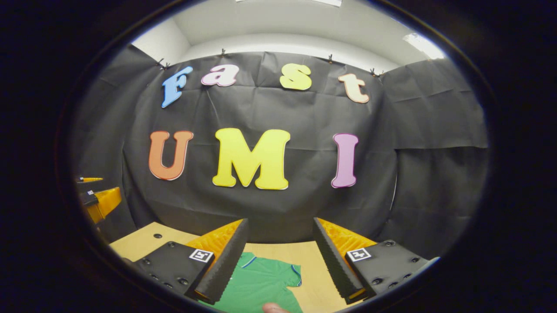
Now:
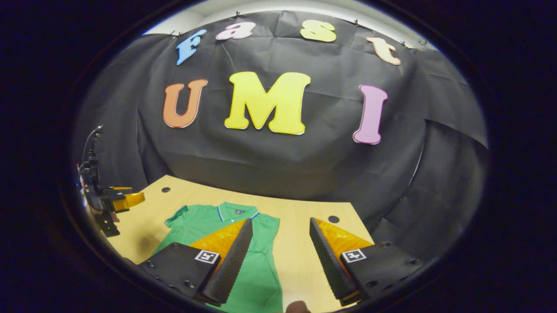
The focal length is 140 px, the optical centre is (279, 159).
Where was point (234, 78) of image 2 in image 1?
[219, 134]
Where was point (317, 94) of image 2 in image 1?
[296, 150]
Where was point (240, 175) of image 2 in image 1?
hidden
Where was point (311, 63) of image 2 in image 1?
[290, 117]
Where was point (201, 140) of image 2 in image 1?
[189, 194]
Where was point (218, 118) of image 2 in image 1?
[205, 174]
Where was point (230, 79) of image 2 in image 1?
[216, 135]
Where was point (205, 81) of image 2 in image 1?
[191, 134]
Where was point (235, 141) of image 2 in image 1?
[223, 197]
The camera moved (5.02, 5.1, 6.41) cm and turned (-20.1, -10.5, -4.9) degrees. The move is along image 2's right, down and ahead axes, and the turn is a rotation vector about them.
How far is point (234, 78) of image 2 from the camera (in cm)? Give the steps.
Same point in image 1: (219, 134)
Lens distortion: too large to triangulate
Depth ≈ 52.3 cm
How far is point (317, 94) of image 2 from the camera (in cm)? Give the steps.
Same point in image 1: (296, 150)
Lens distortion: too large to triangulate
Depth ≈ 51.4 cm
